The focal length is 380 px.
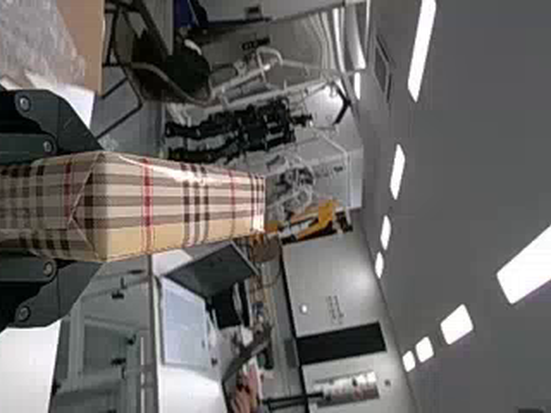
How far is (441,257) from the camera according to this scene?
4499mm

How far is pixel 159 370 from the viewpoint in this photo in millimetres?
944

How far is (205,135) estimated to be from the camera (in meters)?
3.255

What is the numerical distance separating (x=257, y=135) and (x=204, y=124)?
50.0 centimetres

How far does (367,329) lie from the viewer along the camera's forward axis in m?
7.400

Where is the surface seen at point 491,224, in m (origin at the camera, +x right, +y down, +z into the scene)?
(1.870, 0.157, 3.293)

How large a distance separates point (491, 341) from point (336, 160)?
3.791 metres

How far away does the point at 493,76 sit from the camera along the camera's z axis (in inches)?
113.01

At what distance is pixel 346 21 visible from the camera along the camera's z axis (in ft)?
17.987

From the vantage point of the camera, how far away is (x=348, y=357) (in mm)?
7288

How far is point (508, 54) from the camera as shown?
264.5 cm

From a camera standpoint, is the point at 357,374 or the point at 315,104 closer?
the point at 315,104

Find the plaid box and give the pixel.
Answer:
(185,202)

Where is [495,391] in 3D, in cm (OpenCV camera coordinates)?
(218.7, 185.0, 378.7)

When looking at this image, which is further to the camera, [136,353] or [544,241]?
[544,241]

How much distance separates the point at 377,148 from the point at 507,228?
11.197 feet

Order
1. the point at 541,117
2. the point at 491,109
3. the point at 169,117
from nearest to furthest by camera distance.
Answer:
the point at 541,117 → the point at 491,109 → the point at 169,117

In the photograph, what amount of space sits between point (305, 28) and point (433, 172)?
2.739m
